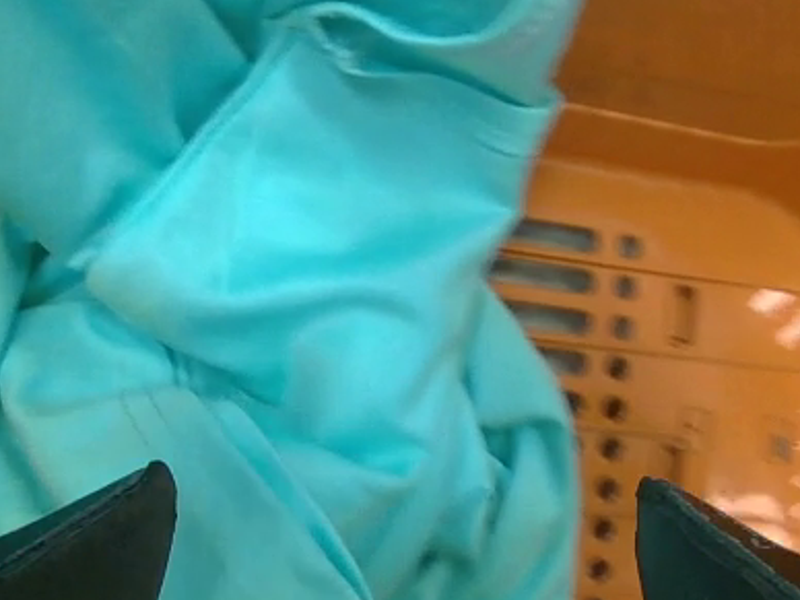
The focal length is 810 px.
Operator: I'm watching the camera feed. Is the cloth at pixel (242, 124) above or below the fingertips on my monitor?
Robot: above
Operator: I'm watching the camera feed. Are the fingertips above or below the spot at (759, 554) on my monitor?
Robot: above
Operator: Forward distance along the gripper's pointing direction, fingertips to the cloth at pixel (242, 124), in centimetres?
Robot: 10.6
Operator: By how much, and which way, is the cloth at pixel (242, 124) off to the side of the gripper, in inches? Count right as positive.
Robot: -1.8
